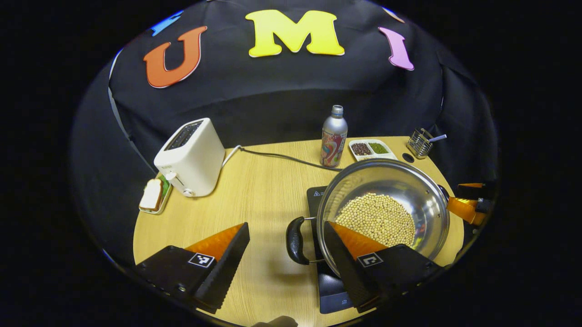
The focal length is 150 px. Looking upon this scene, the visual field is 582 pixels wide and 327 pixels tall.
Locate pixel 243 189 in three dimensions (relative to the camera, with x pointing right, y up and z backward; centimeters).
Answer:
(-12.0, -6.9, -35.8)

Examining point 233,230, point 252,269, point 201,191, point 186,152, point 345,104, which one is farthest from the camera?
point 345,104

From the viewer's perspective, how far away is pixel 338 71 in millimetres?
397

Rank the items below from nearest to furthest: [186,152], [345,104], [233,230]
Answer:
[233,230] → [186,152] → [345,104]

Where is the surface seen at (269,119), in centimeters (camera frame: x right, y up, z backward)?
(-7.3, 19.5, -50.4)

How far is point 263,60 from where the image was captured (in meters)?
0.343

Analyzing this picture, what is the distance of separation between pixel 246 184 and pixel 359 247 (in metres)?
0.330

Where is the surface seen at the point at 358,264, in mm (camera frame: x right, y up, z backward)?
(44, -72, -65)

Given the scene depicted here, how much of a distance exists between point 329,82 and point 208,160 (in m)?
0.488

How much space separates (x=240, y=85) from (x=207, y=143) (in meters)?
0.251

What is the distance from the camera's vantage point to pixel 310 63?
0.371 meters

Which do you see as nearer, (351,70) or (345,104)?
(351,70)

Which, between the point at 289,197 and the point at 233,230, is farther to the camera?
the point at 289,197

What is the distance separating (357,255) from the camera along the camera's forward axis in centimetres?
7.8

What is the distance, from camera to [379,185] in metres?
0.243

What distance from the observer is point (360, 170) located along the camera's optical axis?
0.736 feet

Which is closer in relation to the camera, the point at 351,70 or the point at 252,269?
the point at 252,269

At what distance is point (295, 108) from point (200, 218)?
495 millimetres

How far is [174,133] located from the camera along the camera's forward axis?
12.57 inches

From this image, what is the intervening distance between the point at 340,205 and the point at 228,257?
200mm

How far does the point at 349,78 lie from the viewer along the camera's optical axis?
41.8 centimetres

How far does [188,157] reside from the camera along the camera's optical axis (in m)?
0.254

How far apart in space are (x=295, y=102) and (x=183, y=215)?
0.536 meters
